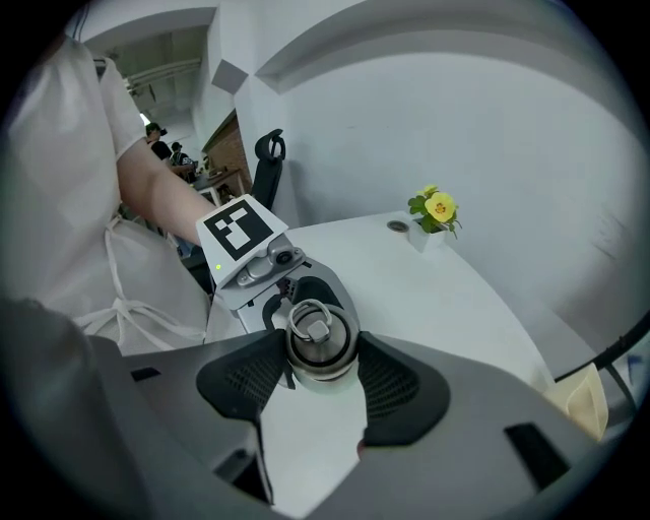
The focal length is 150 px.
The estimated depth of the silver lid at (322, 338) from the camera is 9 cm.
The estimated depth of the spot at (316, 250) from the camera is 38 cm.
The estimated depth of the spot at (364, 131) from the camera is 53 cm.
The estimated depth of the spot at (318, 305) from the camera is 10 cm.
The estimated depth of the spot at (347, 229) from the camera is 44 cm.
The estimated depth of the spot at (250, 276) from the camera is 15 cm.
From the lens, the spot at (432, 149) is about 40 cm away.
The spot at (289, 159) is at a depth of 98 cm.
